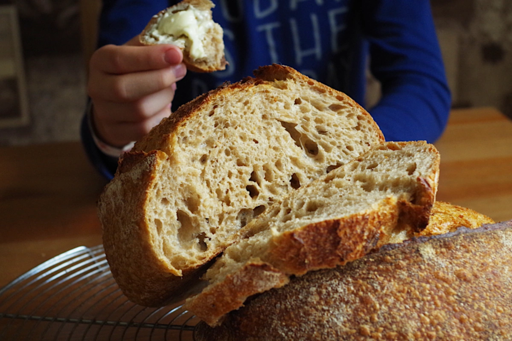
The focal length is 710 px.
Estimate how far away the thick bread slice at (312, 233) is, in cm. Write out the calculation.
Endpoints: (186, 302), (437, 185)
Actual size ≈ 14.4 cm
Size in the image = sqrt((437 - 186)^2 + (302 - 185)^2) = 277 px
Depth = focal length * actual size / size in the image = 710 * 14.4 / 277 = 36.9 cm
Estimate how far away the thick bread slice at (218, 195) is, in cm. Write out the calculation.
Endpoints: (112, 274), (349, 96)
Actual size ≈ 17.0 cm
Size in the image = sqrt((349 - 112)^2 + (274 - 96)^2) = 296 px
Depth = focal length * actual size / size in the image = 710 * 17.0 / 296 = 40.8 cm
